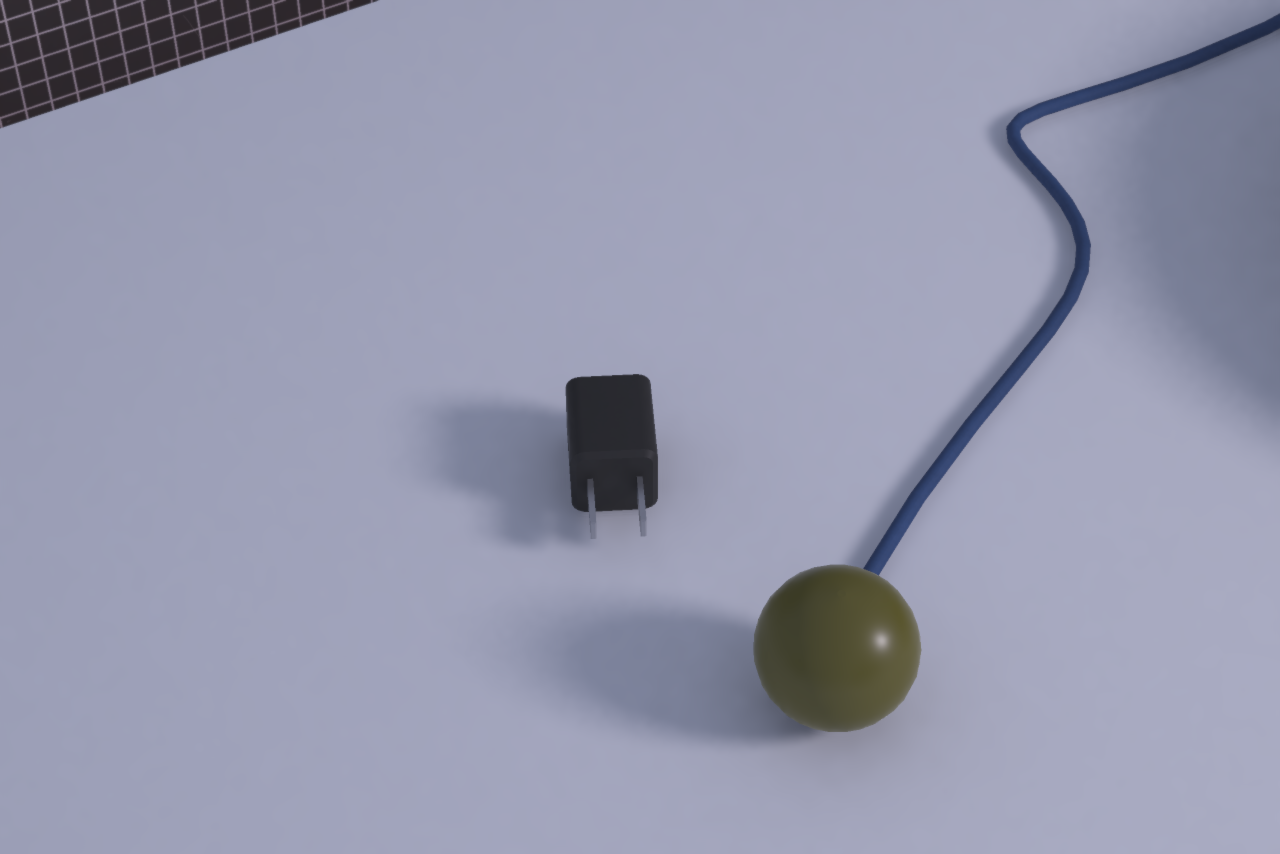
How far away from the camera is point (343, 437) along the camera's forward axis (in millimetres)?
673

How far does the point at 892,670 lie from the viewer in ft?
1.906

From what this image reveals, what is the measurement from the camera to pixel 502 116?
768 millimetres

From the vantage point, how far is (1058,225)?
28.84 inches

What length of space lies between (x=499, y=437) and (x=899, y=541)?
0.112 meters

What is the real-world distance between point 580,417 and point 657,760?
97mm

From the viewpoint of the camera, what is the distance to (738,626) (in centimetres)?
62.7

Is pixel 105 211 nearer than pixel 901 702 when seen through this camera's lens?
No

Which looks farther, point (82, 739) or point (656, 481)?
point (656, 481)

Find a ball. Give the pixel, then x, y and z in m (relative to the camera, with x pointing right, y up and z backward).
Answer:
(837, 648), at (0.045, -0.051, -0.577)

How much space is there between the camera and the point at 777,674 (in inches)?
23.01

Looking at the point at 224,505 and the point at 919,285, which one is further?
the point at 919,285

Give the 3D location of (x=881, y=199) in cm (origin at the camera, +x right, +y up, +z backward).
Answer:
(7.1, 6.7, -74.1)

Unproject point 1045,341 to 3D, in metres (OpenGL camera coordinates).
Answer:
(0.112, 0.024, -0.694)

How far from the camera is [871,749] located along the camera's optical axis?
0.600 m

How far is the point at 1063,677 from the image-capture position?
616mm

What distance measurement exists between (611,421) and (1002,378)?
113 mm

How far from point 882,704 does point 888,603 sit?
24mm
